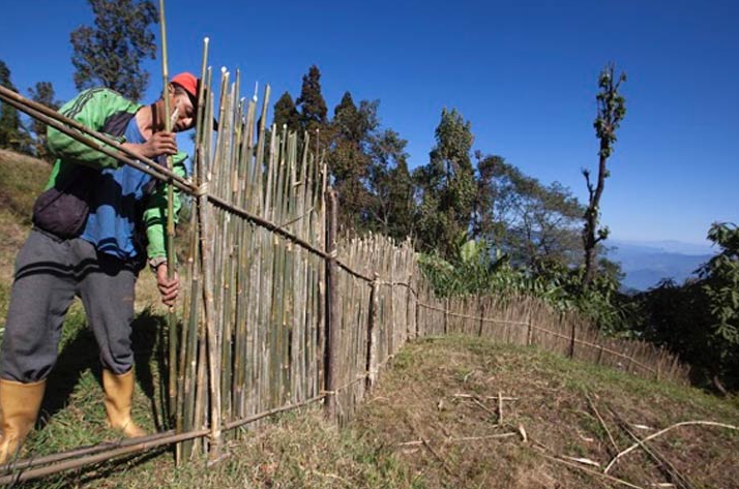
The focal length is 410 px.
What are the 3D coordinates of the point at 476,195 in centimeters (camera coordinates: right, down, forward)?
(673, -303, 2624)

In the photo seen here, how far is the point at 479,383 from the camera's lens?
4.57 metres

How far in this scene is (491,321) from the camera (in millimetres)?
7027

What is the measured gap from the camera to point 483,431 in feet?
11.9

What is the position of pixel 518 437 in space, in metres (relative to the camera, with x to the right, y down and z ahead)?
(1.29, 1.68, 3.57)

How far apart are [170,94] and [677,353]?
8160 mm

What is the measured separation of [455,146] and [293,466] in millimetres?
23362

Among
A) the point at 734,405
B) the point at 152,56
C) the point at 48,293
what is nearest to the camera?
the point at 48,293

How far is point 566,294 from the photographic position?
9.01 m

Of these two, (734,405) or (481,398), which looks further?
(734,405)

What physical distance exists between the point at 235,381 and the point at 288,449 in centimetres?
45

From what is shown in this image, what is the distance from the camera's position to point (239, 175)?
204 cm

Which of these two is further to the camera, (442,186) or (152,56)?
(442,186)

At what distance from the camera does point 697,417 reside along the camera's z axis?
4324mm

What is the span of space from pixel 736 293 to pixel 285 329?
6960 mm

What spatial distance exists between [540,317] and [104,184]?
6658 millimetres

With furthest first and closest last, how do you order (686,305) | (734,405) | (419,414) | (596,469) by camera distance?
(686,305), (734,405), (419,414), (596,469)

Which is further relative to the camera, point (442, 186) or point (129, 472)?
point (442, 186)

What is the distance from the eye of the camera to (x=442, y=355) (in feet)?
17.6

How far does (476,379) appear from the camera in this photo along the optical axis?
15.2 ft

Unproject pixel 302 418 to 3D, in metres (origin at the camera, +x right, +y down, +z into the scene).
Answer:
(-0.40, 1.06, 2.48)

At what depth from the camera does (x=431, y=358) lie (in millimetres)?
5179

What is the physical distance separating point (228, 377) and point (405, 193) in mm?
24290
